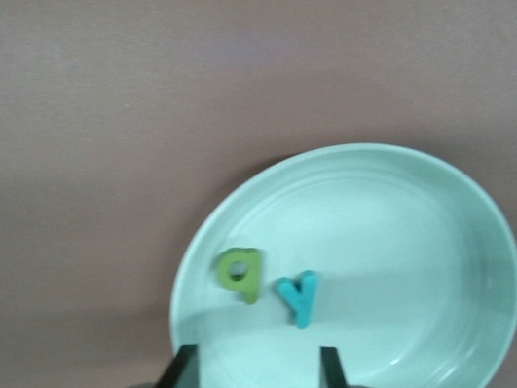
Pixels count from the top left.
[request] Compute the distance from the fingertips to the green plate at (410, 250). (in cm)
[reply] 11.5cm.
